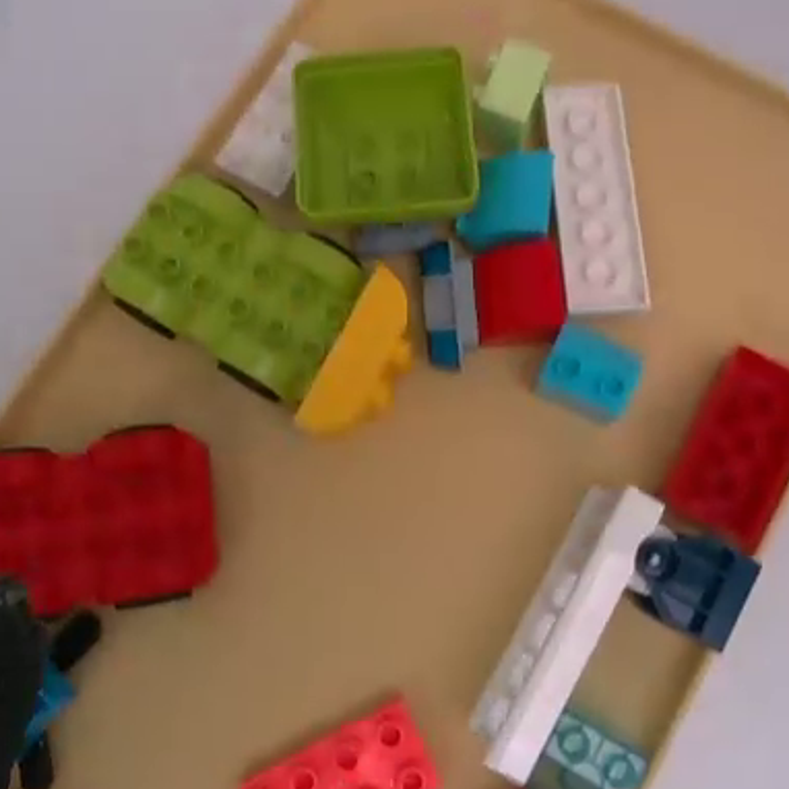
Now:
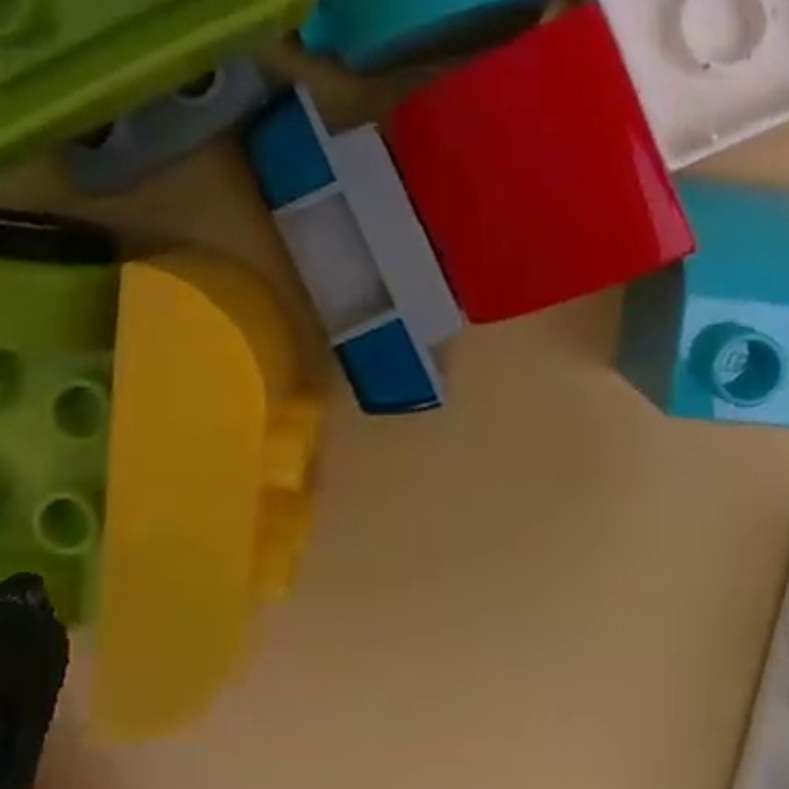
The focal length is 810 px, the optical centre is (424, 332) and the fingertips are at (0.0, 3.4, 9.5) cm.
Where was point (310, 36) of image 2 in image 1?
[459, 227]
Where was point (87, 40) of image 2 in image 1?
[387, 199]
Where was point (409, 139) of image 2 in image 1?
[482, 267]
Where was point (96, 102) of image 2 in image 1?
[380, 213]
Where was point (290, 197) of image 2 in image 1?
[432, 273]
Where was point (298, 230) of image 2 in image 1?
[430, 286]
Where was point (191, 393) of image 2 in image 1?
[383, 310]
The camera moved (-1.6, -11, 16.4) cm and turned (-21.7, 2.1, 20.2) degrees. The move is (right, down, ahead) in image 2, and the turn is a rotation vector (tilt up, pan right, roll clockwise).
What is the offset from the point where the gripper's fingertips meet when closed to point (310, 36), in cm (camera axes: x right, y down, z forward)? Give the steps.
Same point in image 1: (459, 227)
Lens distortion: small
Corrected for the turn = (459, 227) rotated by (21.7, -2.1, -20.2) degrees = (330, -113)
Parallax in y = -113 - 36 = -149 px
Pixels from centre = -113 - 332 = -445 px
Depth = (focal length * move down - pixels from centre * move ahead) / parallax = (810 * (-11) - (-445) * 16.4) / (-149) = (-8910 - (-7298)) / (-149) = -1612 / (-149) = 10.8 cm
Right of the camera = (x - centre x) * depth / focal length = (310 - 424) * 10.8 / 810 = -1.5 cm
Down from the camera = (y - centre y) * depth / focal length = (36 - 332) * 10.8 / 810 = -3.9 cm
Offset = (right, down, depth) - fingertips = (-1.5, -3.9, 10.8) - (0.0, 3.4, 9.5) = (-1.5, -7.3, 1.3) cm
Between the fingers? no
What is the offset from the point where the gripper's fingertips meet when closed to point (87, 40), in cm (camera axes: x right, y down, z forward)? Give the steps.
Same point in image 1: (387, 199)
Lens distortion: small
Corrected for the turn = (387, 199) rotated by (21.7, -2.1, -20.2) degrees = (240, -117)
Parallax in y = -117 - 40 = -157 px
Pixels from centre = -117 - 332 = -449 px
Depth = (focal length * move down - pixels from centre * move ahead) / parallax = (810 * (-11) - (-449) * 16.4) / (-157) = (-8910 - (-7363.6)) / (-157) = -1546.4 / (-157) = 9.8 cm
Right of the camera = (x - centre x) * depth / focal length = (87 - 424) * 9.8 / 810 = -4.1 cm
Down from the camera = (y - centre y) * depth / focal length = (40 - 332) * 9.8 / 810 = -3.5 cm
Offset = (right, down, depth) - fingertips = (-4.1, -3.5, 9.8) - (0.0, 3.4, 9.5) = (-4.1, -6.9, 0.3) cm
Between the fingers? no
